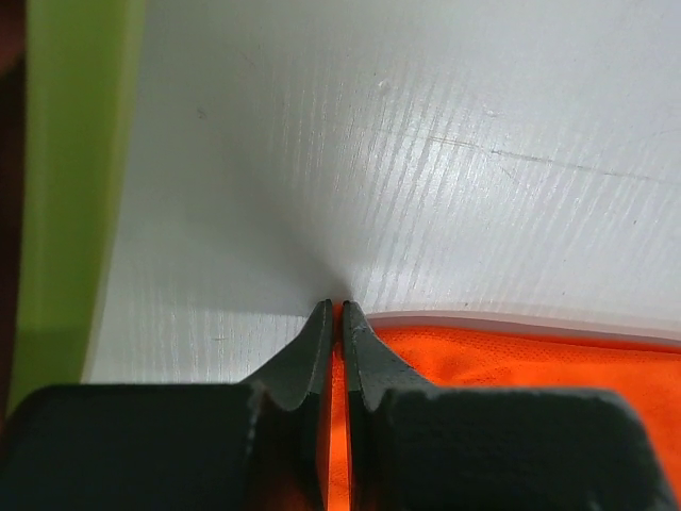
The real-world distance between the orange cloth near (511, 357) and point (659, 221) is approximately 0.073 m.
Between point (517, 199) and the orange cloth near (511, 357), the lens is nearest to point (517, 199).
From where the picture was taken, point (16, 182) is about 0.116 m away.
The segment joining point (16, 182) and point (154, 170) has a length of 0.037 m.
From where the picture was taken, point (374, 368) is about 0.086 m away.
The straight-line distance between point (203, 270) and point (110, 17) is 0.075 m.
